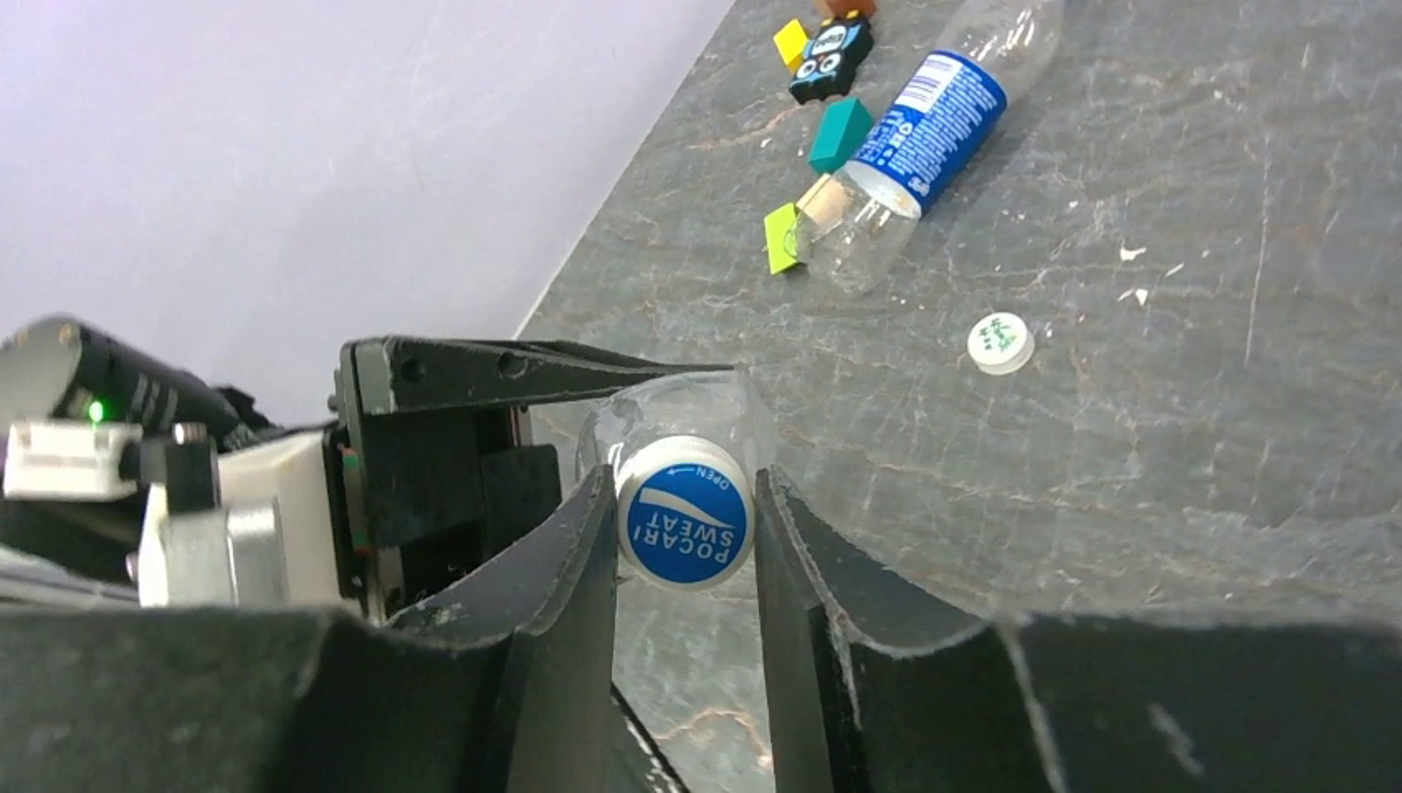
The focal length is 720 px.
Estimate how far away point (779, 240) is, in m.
0.49
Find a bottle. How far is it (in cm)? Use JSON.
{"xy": [1001, 40], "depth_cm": 39.6}
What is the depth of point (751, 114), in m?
0.61
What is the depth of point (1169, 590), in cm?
27.5
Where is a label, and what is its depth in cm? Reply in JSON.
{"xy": [931, 131], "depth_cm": 39.3}
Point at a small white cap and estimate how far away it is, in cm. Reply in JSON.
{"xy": [1001, 337], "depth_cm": 35.5}
